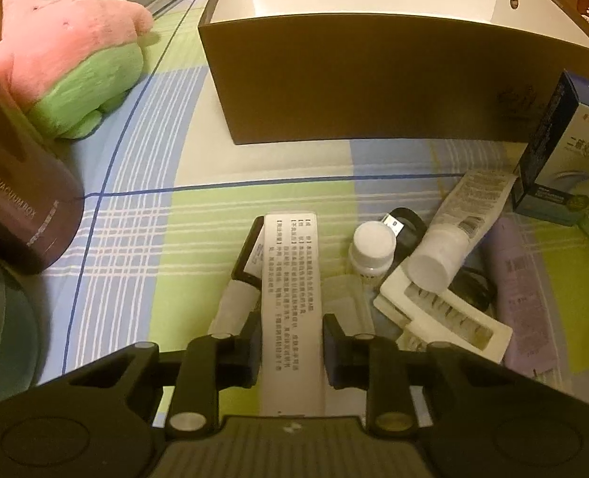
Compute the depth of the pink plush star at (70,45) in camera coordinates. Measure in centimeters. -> Somewhere near 23.1 cm.
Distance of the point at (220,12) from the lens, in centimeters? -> Roughly 23.2 cm.
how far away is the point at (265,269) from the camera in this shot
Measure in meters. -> I'd estimate 0.142 m.
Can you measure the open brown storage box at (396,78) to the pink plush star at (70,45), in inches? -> Looks like 10.9 in.
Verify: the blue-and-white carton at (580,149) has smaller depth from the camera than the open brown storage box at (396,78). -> Yes
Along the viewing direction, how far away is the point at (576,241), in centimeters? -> 22.6 cm from the camera.
